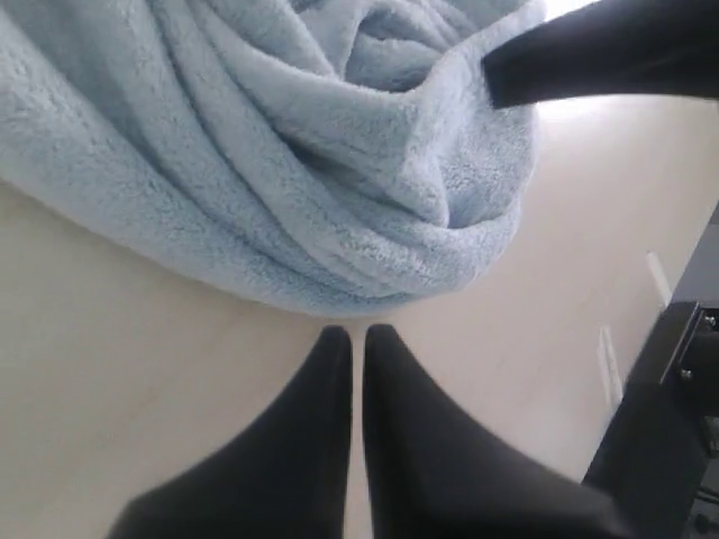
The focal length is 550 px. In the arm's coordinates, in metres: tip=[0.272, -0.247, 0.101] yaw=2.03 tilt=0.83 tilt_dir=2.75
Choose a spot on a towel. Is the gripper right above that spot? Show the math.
Towel: pixel (308, 156)
Going straight down, the gripper lands at: (168, 365)
Offset right in the image ~ 0.031 m
Offset up in the image ~ 0.076 m
Image right, in the arm's axes = (cos(yaw), sin(yaw)) = (cos(2.03), sin(2.03)) = (-0.443, 0.896)
Image up, in the arm's axes = (-sin(yaw), cos(yaw)) = (-0.896, -0.443)
Move = offset right * image right + offset up * image up = 0.031 * (-0.443, 0.896) + 0.076 * (-0.896, -0.443) = (-0.082, -0.006) m
Target = tip + move = (0.272, -0.247) + (-0.082, -0.006) = (0.190, -0.253) m
Length of the move = sqrt((-0.082)**2 + (-0.006)**2) = 0.082 m
Lined up (within 0.02 m)? 0.082 >= 0.02, so no
